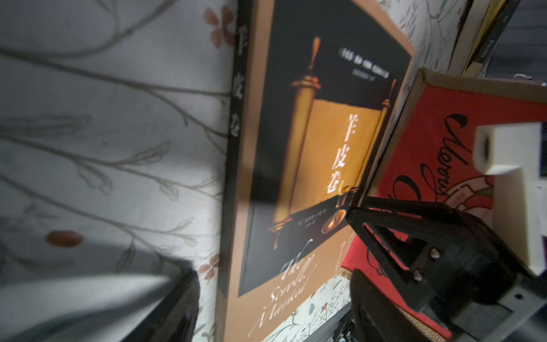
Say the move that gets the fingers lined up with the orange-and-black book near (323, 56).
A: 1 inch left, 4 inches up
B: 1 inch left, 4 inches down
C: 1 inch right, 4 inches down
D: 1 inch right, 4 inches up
D
